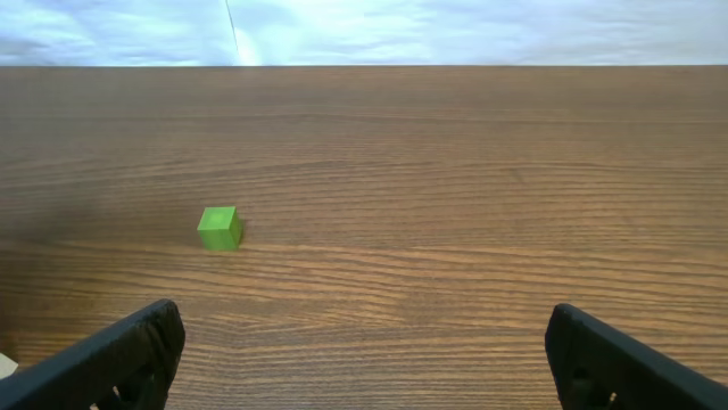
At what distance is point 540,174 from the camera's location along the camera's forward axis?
389 millimetres

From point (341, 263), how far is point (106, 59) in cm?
59.4

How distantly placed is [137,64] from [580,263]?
70.2 cm

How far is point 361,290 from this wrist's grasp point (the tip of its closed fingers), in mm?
189

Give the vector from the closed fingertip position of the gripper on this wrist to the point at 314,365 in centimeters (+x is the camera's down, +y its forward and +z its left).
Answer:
(7.1, 14.3, 3.1)

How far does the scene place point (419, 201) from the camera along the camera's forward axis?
0.362m

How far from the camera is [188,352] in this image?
250mm

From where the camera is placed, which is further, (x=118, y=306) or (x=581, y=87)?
(x=581, y=87)

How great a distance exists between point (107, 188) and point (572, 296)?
444 millimetres

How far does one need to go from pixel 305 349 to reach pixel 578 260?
0.750ft

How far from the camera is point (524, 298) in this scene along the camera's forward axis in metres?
0.279

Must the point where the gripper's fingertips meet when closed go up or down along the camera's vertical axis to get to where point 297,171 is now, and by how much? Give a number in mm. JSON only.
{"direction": "up", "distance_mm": 71}

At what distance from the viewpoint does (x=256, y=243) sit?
1.064 ft

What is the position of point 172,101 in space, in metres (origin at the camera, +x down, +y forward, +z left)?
(-0.150, 0.519, 0.266)

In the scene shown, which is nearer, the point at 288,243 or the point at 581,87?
the point at 288,243

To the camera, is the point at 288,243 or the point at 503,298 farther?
the point at 288,243

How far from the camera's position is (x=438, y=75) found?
565 millimetres

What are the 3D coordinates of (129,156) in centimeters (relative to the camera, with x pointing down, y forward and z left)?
(-6.0, 42.6, 26.8)

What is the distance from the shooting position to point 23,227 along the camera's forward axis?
34.3 cm

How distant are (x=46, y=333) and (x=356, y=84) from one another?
0.449 m

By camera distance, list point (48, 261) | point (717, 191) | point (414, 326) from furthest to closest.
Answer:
point (717, 191)
point (48, 261)
point (414, 326)

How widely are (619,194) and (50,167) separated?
604 mm

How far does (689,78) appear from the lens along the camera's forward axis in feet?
1.800

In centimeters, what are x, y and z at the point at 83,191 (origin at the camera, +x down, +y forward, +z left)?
(-1.8, 38.1, 28.7)

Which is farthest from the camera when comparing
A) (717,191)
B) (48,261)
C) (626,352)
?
(717,191)

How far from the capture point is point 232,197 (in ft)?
1.212

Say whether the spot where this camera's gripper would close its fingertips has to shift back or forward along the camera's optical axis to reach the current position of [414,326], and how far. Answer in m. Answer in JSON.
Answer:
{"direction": "forward", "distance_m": 0.163}
